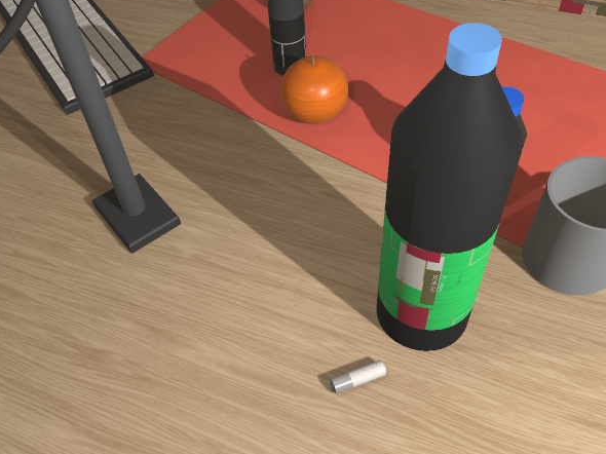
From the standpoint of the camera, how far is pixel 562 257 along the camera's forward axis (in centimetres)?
59.7

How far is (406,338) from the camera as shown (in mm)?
593

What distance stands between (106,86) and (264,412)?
0.506m

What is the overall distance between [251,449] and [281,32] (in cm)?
50.8

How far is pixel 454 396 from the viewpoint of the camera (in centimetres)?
57.3

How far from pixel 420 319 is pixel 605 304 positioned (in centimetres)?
19.8

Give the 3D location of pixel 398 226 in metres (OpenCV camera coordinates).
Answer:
(0.072, 0.000, 0.487)

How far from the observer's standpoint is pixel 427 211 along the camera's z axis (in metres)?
0.450

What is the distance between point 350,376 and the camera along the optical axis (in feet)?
1.881

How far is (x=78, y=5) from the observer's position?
96.9 centimetres

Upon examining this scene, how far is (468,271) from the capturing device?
1.663ft

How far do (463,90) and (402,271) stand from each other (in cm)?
17.3

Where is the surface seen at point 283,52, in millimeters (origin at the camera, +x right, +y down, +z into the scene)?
(-25, -225, 830)

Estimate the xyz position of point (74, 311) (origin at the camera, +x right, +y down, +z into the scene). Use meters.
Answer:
(-0.236, 0.088, 0.646)

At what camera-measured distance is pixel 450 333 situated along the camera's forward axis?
1.913ft

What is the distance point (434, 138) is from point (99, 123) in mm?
333

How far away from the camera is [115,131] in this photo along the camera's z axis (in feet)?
2.026
